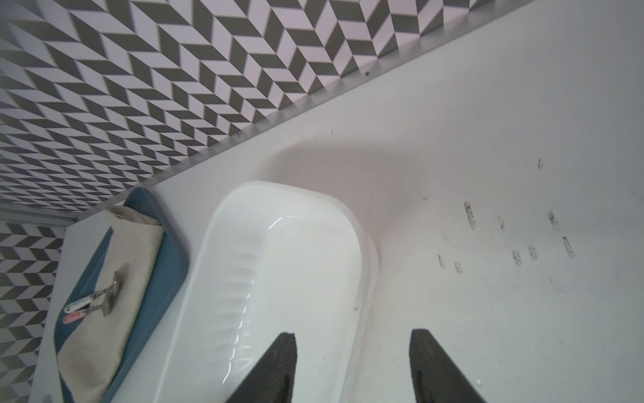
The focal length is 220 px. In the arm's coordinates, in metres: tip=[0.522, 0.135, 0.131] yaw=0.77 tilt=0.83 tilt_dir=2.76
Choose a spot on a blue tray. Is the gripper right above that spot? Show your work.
Blue tray: pixel (171, 266)
Spot straight below the gripper: (390, 309)
Offset right in the picture ≈ -0.299 m
Offset up in the picture ≈ 0.035 m
Picture right, in the arm's axes = (cos(yaw), sin(yaw)) = (cos(0.77), sin(0.77)) = (0.718, 0.696)
Picture up, in the arm's axes = (-sin(yaw), cos(yaw)) = (-0.696, 0.718)
Move = offset right · picture right + offset up · picture up = -0.299 · (0.718, 0.696) + 0.035 · (-0.696, 0.718) = (-0.239, -0.183) m
New position = tip + move = (0.522, 0.135) + (-0.239, -0.183) = (0.283, -0.048) m
Length of the move = √((-0.239)² + (-0.183)²) = 0.301 m
Lined up (within 0.02 m)? 0.301 ≥ 0.02, so no
